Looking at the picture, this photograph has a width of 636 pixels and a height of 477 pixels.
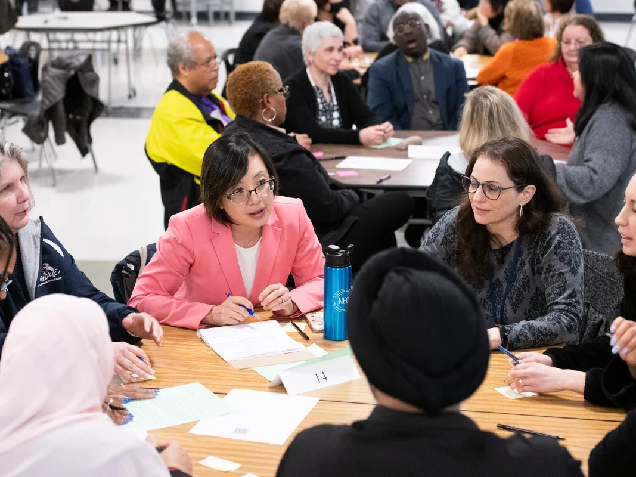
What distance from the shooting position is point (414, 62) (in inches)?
215

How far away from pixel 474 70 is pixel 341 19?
180 cm

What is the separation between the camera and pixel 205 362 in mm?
2253

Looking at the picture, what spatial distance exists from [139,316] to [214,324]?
0.27 m

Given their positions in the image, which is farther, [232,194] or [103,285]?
[103,285]

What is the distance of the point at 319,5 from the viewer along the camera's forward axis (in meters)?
7.41

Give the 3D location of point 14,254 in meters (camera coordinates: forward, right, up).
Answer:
(1.93, -0.76, -0.04)

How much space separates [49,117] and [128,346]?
4.51 m

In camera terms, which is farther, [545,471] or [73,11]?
[73,11]

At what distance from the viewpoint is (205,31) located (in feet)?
44.1

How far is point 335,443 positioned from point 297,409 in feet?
2.67

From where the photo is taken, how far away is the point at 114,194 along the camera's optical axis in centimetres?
653

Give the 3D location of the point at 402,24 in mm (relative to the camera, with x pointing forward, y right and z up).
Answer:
(5297, 578, 1470)

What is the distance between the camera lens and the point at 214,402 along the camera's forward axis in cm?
200

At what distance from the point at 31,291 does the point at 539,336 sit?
5.23 feet

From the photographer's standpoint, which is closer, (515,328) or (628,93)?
(515,328)

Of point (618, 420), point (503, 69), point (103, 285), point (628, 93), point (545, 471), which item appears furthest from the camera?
point (503, 69)

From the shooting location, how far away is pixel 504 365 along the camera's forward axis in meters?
2.22

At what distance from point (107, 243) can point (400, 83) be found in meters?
2.38

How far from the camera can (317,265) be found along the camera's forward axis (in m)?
2.85

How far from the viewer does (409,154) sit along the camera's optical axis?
15.3 ft

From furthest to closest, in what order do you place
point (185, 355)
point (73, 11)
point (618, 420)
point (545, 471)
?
point (73, 11) → point (185, 355) → point (618, 420) → point (545, 471)

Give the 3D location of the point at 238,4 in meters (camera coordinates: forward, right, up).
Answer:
(14.43, -1.50, 4.39)
